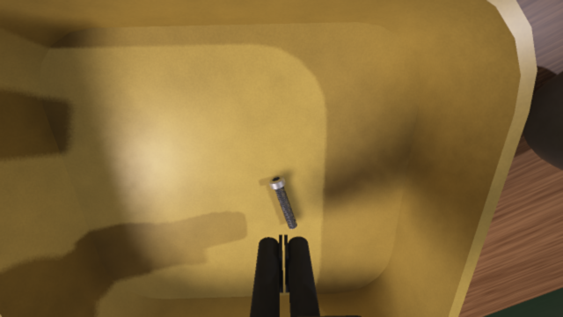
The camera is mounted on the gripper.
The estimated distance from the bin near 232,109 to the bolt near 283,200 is 5.9 centimetres.
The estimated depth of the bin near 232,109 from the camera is 12.2 centimetres.
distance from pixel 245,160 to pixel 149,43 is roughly 7.6 centimetres
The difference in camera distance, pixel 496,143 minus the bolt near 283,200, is -5.4 centimetres.
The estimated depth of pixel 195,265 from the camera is 15.8 centimetres.
